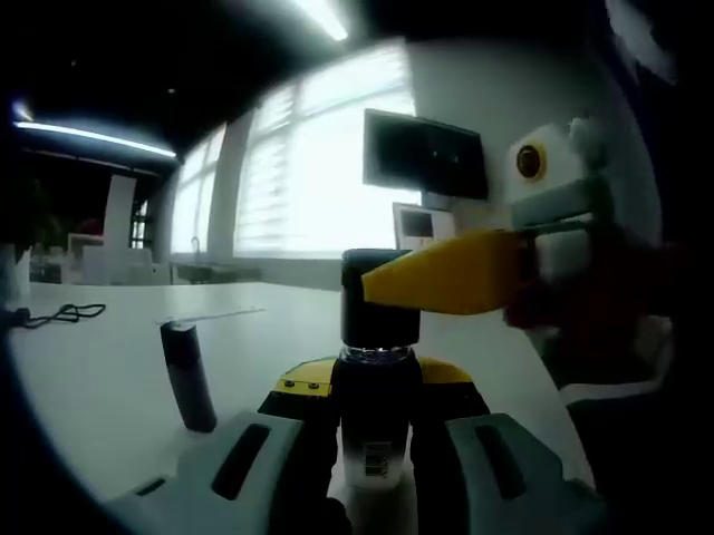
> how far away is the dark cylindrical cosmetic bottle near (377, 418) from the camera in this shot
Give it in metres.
Around 0.086 meters.
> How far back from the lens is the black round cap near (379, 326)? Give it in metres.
0.096 meters from the camera.
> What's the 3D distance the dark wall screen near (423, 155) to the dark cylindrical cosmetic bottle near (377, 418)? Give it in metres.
1.078 meters or so.
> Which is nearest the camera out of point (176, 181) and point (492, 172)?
Point (492, 172), I think.
